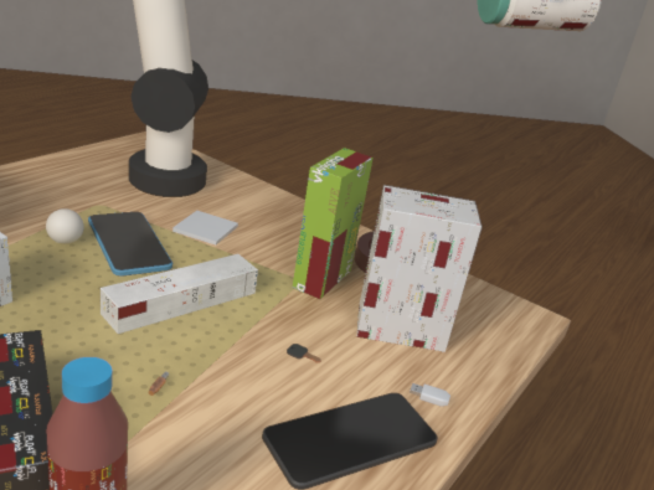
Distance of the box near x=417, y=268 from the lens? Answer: About 74.6cm
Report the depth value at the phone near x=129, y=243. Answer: About 88.5cm
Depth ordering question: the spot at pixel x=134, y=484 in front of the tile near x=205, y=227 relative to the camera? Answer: Yep
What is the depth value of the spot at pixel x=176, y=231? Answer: About 94.4cm
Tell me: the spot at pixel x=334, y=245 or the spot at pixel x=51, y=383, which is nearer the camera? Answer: The spot at pixel x=51, y=383
